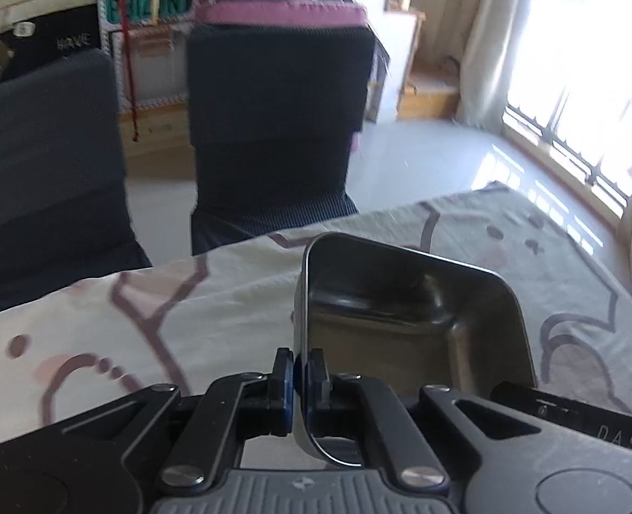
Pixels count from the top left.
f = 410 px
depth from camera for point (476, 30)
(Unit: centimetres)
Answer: Around 214.5 centimetres.
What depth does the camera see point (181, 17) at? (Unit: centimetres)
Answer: Somewhere near 140.2 centimetres.
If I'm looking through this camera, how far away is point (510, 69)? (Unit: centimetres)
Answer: That's 224.0 centimetres.
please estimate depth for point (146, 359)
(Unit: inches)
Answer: The depth is 11.7 inches.
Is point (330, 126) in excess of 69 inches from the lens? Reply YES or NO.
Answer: NO
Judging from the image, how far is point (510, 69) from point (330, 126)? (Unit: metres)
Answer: I get 2.085 metres.
